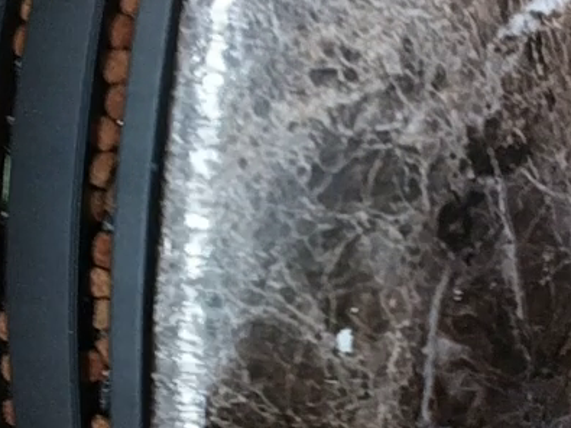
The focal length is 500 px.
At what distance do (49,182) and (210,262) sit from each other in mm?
42

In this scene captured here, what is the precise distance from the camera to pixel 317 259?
10.0 cm

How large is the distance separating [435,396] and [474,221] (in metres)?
0.039

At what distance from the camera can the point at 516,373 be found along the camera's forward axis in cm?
9.7

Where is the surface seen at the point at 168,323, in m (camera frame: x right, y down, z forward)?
(-0.026, 0.024, 0.104)

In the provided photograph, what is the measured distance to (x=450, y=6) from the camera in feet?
0.305

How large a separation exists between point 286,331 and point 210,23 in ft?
0.218

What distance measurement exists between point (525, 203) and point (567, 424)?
0.178 feet

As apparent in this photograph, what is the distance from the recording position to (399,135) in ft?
0.316

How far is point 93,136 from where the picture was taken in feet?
0.344

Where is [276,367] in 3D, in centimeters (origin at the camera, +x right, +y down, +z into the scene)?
(-0.2, 3.3, 10.2)

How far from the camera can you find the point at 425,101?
9.5cm

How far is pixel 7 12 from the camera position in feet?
0.335

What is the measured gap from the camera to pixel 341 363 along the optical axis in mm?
101

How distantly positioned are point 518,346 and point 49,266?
107 mm

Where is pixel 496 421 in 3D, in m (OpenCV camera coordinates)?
(0.048, 0.047, 0.098)

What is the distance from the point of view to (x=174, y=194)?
0.102 metres

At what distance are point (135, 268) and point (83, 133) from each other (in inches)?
1.26
